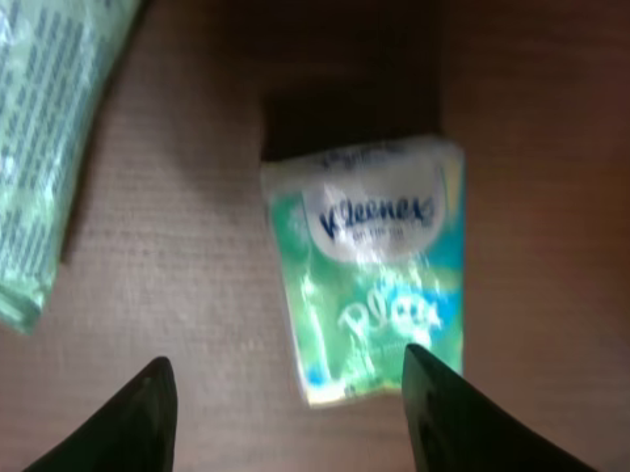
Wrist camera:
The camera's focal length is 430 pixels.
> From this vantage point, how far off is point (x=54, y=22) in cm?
8.5 cm
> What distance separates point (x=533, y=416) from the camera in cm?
19.1 cm
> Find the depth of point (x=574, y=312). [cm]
17.2 cm
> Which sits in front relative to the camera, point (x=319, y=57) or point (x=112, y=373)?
point (x=319, y=57)
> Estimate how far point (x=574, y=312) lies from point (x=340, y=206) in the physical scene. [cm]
12.0 cm
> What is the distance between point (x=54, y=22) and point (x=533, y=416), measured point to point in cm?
22.0 cm
